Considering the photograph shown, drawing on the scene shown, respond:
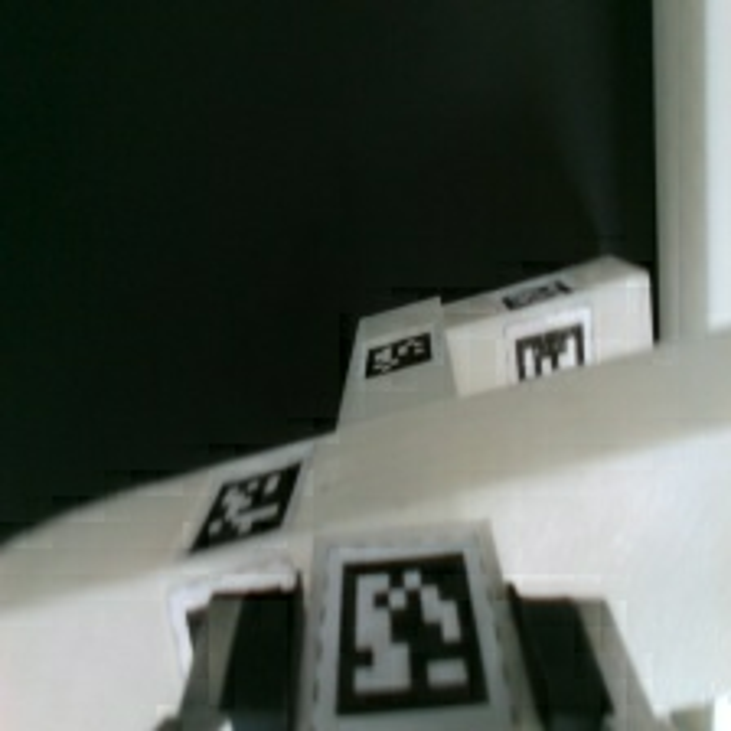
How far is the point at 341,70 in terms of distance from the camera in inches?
7.10

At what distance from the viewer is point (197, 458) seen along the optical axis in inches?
7.95

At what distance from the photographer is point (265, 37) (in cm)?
17.9

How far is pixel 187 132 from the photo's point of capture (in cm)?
18.3

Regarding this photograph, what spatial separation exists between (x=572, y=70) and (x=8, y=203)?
204 millimetres

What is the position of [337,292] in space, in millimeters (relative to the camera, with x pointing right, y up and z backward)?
(-12, 14, -191)

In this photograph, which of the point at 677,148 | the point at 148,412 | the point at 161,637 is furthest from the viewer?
the point at 148,412

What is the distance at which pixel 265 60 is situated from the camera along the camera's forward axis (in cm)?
18.0

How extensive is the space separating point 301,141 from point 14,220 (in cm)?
10.7

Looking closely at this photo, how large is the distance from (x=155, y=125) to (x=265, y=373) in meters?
0.06

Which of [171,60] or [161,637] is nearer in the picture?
[161,637]

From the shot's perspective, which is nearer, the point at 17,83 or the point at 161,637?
the point at 161,637

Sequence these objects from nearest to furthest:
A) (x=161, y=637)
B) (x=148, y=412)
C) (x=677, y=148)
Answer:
(x=161, y=637) → (x=677, y=148) → (x=148, y=412)

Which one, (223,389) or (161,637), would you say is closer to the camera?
(161,637)

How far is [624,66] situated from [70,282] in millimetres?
204

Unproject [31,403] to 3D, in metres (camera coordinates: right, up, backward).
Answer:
(-0.130, -0.009, -0.199)

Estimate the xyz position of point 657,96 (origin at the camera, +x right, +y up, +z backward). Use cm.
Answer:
(10.0, 5.1, -18.0)

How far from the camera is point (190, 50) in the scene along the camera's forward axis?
18.0cm

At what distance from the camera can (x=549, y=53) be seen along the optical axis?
0.18 meters

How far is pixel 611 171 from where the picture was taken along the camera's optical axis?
0.18 metres

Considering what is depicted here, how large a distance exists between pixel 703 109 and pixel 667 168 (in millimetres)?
16

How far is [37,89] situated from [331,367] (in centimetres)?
11.7

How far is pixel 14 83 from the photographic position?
0.595ft
